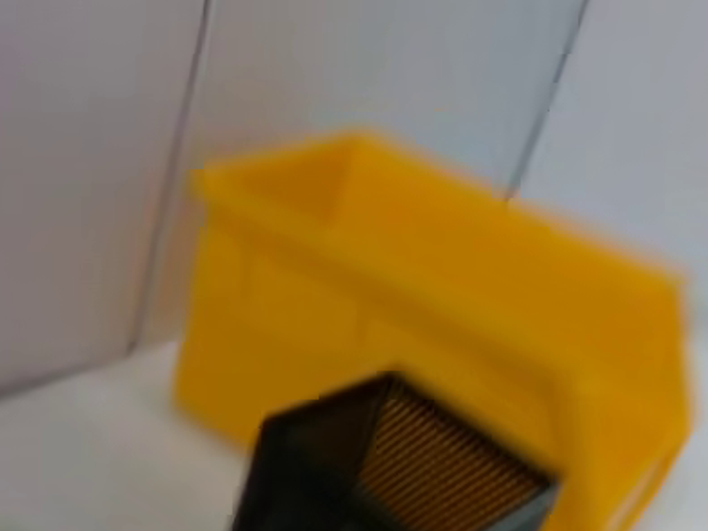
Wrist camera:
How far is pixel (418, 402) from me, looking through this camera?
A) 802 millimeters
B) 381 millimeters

B)

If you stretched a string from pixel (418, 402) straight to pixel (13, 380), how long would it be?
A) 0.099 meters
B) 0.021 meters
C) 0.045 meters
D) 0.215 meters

D)

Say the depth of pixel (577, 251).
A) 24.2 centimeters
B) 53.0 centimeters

B)

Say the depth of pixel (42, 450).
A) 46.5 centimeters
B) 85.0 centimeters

A)

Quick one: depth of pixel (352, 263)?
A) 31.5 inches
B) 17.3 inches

B)

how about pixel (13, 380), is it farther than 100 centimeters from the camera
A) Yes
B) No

B)

